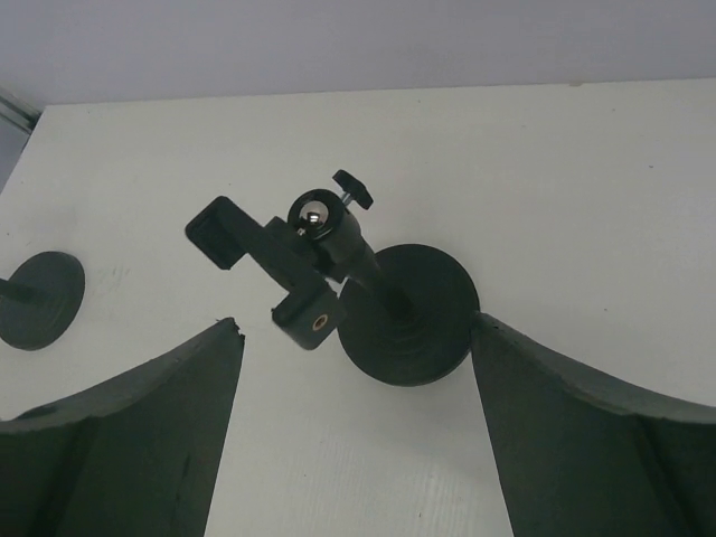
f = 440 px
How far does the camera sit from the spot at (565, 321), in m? 0.307 m
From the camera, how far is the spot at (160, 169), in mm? 498 mm
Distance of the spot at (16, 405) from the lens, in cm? 44.7 cm
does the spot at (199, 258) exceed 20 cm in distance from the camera yes
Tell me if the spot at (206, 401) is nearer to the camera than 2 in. no
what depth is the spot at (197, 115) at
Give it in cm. 50.9 cm
